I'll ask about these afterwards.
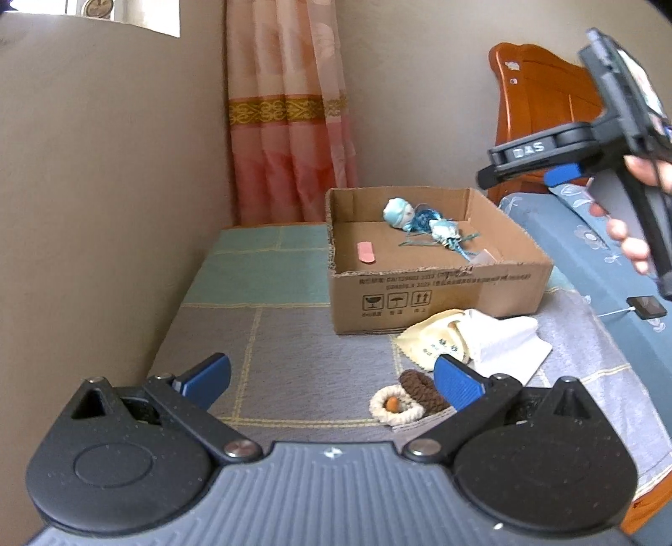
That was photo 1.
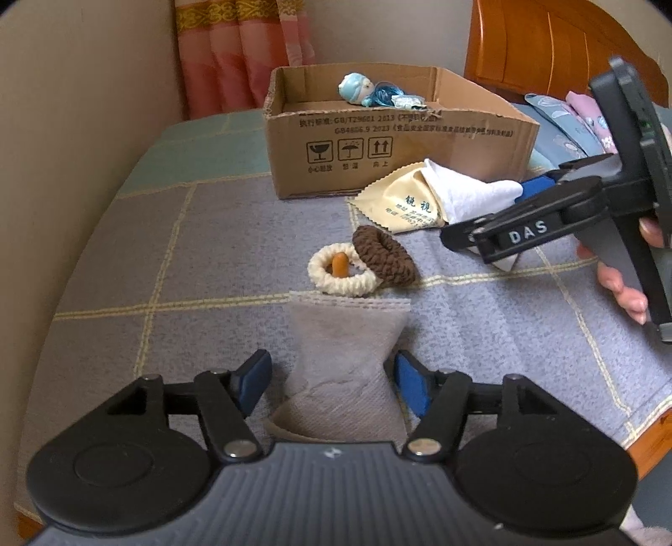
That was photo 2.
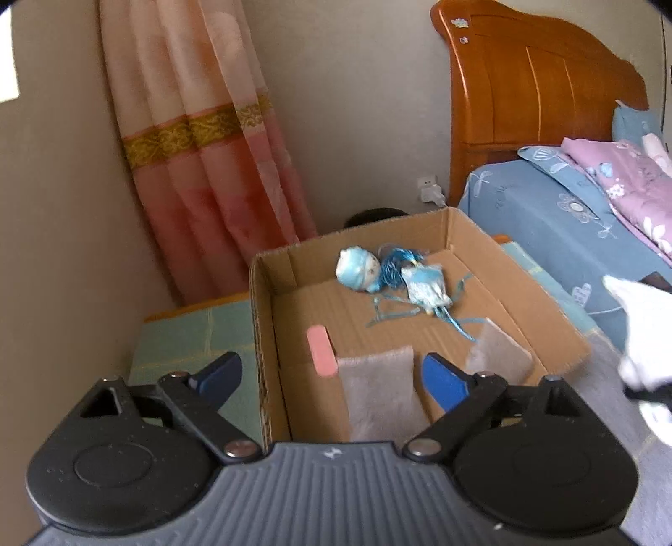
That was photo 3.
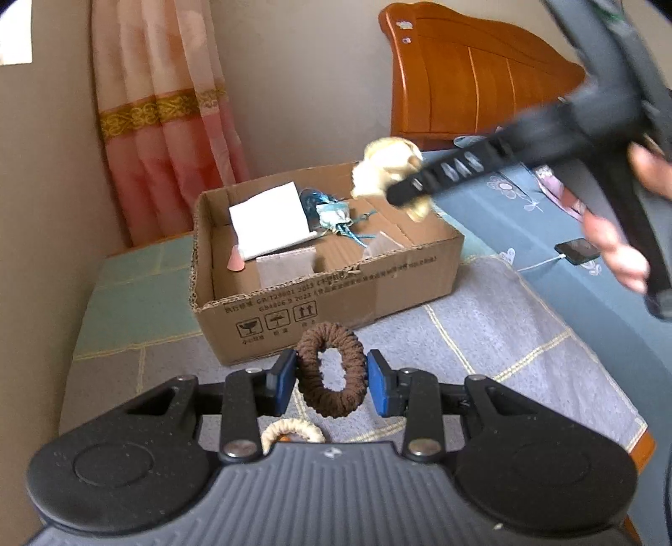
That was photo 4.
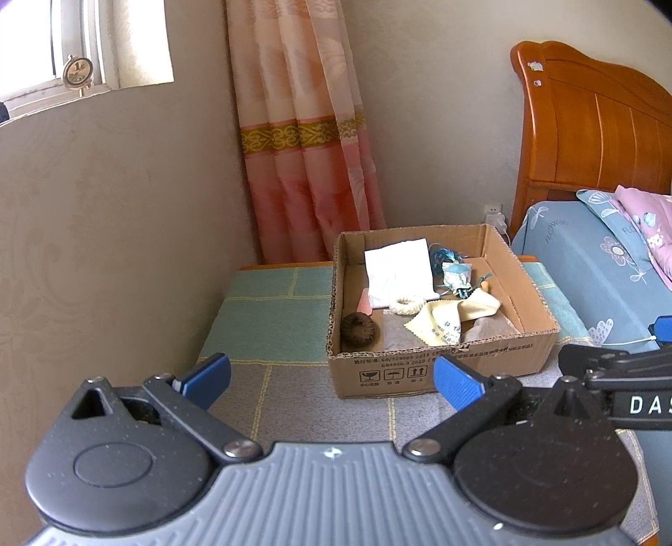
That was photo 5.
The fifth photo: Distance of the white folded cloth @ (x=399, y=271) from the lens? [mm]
About 438 mm
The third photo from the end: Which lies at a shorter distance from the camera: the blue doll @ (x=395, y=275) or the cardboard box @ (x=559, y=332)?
The cardboard box
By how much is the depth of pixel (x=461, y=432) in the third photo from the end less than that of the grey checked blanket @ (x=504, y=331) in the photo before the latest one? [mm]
222 mm
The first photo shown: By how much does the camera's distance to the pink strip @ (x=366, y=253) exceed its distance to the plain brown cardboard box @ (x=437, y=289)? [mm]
About 122 mm
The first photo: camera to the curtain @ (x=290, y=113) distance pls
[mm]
About 648 mm
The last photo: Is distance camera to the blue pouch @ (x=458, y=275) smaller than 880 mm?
Yes
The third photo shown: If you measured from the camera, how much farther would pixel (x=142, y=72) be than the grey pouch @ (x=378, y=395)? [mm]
About 146 mm
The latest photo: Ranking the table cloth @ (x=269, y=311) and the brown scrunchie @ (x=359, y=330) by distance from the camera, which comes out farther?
The table cloth
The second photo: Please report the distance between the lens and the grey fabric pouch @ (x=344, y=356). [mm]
About 142 mm
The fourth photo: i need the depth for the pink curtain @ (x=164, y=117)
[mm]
About 524 mm
